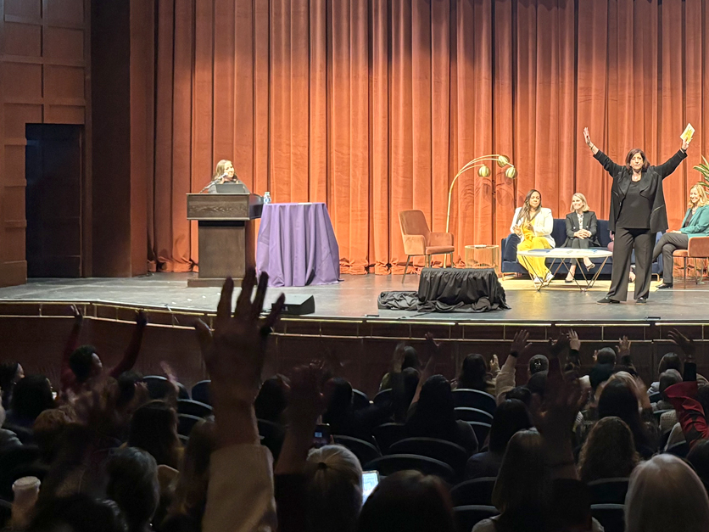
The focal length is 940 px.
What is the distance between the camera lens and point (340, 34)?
36.3 ft

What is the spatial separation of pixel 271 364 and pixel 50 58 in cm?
460

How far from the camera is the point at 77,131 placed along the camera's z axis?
1014cm

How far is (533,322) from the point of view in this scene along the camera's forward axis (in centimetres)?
672

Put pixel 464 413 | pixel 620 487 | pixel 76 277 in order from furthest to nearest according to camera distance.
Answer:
pixel 76 277, pixel 464 413, pixel 620 487

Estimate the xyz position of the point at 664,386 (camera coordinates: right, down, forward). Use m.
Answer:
(1.31, 0.51, 3.96)

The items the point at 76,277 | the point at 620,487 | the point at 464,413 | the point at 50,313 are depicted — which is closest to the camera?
the point at 620,487

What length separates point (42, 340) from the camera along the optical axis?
786 cm

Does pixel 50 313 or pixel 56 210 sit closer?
pixel 50 313

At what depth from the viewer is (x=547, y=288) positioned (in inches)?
358

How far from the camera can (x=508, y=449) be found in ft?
6.97

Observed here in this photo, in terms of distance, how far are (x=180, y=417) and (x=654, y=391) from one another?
7.90ft

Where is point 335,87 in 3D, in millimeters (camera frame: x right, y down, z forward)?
(-224, -2097, 11097)

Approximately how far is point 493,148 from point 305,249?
2.85m

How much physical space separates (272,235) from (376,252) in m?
1.92

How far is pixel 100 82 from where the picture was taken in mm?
10196

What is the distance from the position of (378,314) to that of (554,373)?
4.88 metres

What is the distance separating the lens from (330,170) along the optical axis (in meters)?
11.3

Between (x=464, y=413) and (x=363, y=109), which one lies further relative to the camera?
(x=363, y=109)

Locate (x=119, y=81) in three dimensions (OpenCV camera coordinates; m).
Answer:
(-2.55, -1.99, 10.24)

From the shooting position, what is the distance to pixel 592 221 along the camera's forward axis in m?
9.84

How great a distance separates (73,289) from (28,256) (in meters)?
1.65

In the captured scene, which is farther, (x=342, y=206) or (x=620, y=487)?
(x=342, y=206)
